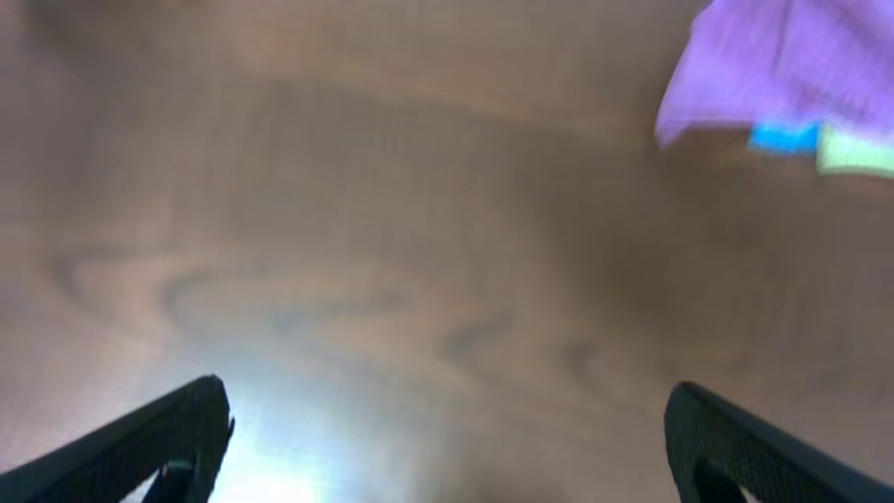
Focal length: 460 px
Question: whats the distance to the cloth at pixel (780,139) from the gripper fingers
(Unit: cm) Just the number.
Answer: 45.0

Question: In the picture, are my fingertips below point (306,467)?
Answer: no

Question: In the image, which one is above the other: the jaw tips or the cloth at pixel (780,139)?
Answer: the cloth at pixel (780,139)

